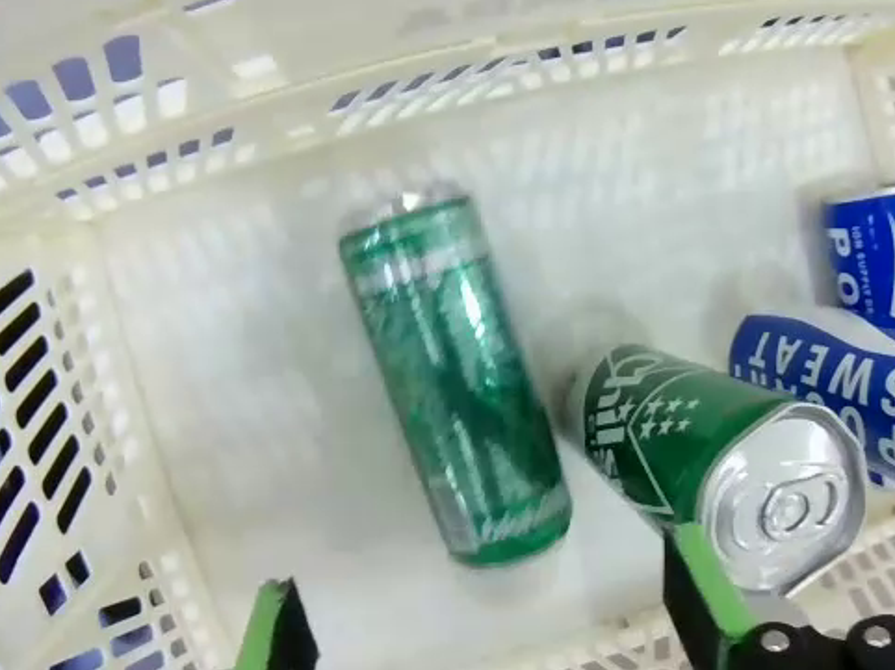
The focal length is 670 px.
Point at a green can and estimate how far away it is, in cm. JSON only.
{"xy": [721, 453], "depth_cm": 16.2}
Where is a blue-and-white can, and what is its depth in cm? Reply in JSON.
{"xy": [882, 231], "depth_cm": 22.9}
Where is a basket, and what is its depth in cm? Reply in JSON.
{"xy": [123, 401], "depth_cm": 24.8}
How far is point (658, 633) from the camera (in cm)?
28.3
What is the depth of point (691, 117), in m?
0.255
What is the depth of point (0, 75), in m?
0.088
